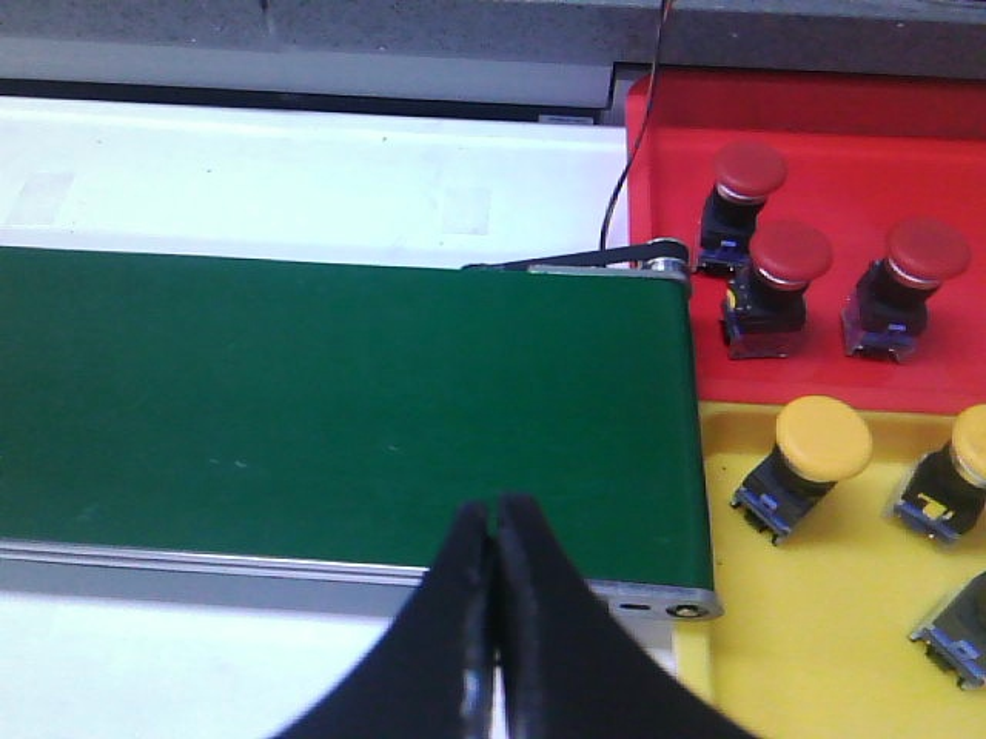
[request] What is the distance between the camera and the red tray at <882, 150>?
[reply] 0.508 metres, roughly.
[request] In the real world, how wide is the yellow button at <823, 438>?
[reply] The yellow button at <823, 438>: about 0.037 metres.
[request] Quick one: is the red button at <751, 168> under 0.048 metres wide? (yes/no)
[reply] yes
